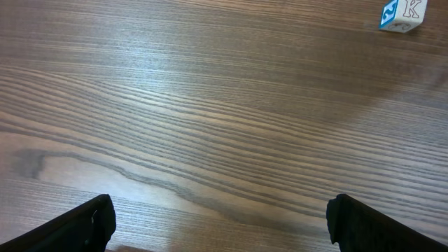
The left-right offset of the cube with respect to the end effector is 0.199 m right.
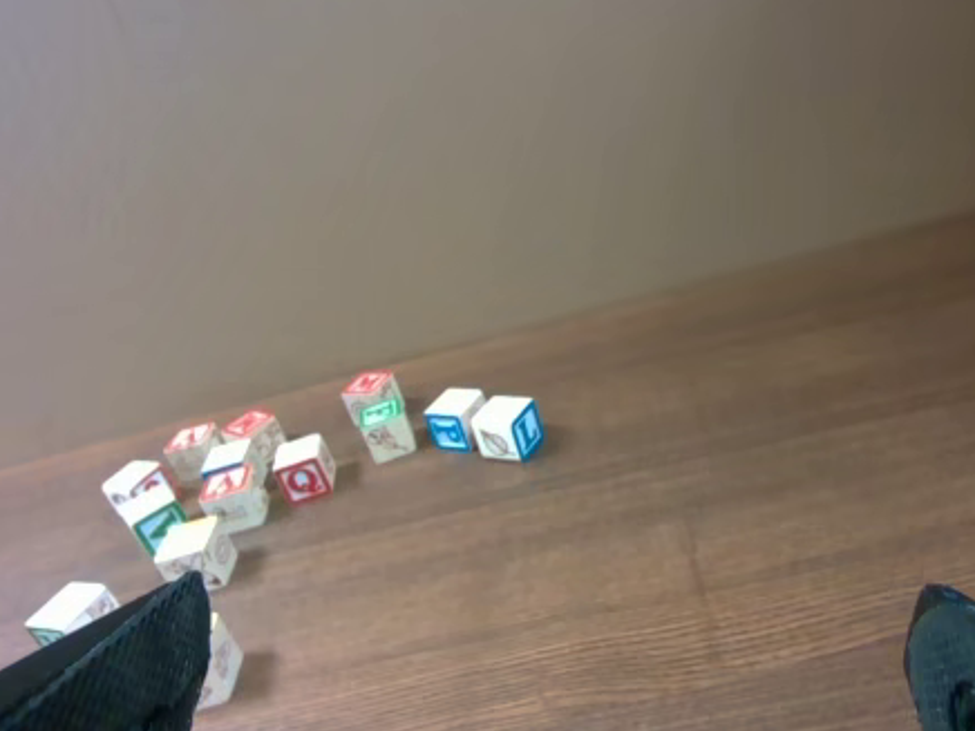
The left-right offset of the whitish blue-topped cube near [448, 414] with respect to the end effector is 0.075 m left.
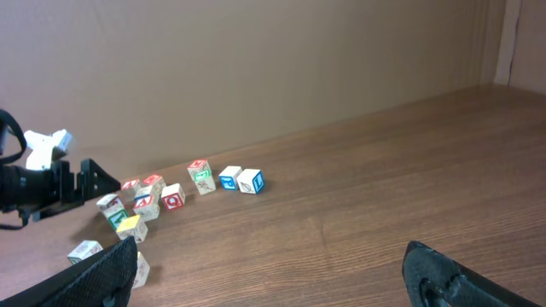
The left-right offset of the cube near [251, 180] with respect to the end effector is 0.033 m left.
